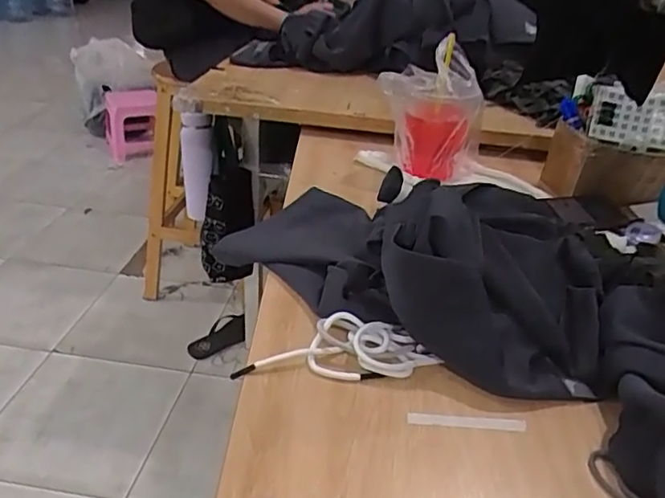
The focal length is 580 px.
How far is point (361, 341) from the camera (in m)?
0.516
